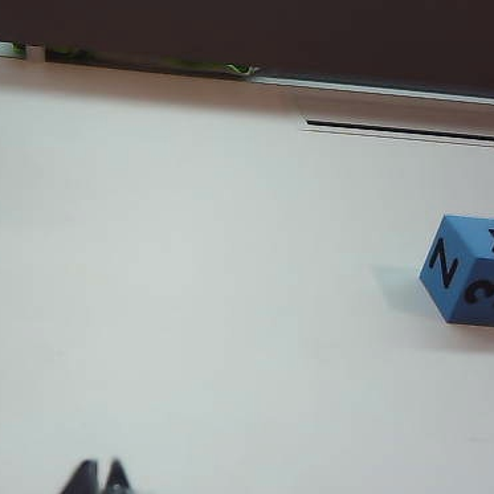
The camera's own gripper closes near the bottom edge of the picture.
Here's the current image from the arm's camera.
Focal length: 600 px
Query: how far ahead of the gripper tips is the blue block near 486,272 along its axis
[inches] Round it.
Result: Looks like 10 in.
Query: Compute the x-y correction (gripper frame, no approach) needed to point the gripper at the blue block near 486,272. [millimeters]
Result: Move the gripper 199 mm to the right and 108 mm down.
